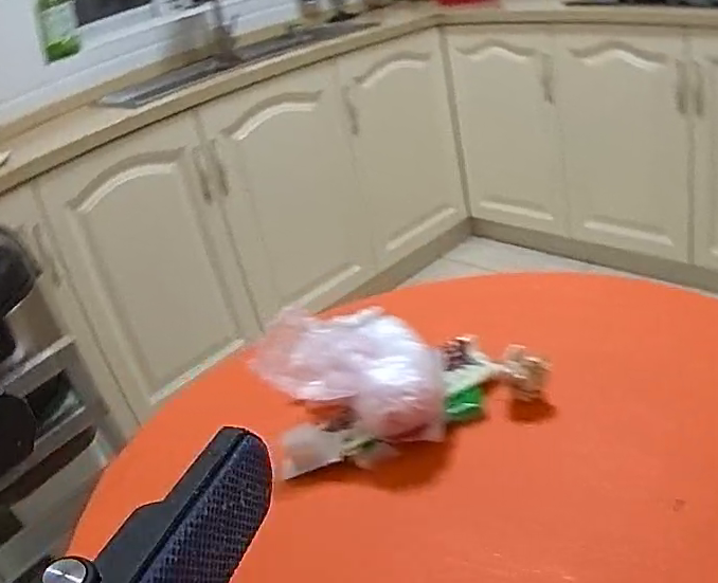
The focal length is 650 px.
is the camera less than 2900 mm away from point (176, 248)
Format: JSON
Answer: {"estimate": true}
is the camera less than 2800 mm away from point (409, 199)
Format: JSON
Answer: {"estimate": true}
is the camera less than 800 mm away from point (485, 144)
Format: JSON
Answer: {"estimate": false}
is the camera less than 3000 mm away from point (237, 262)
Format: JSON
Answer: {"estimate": true}
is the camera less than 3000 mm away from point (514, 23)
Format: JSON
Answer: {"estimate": true}
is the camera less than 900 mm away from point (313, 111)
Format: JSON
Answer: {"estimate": false}
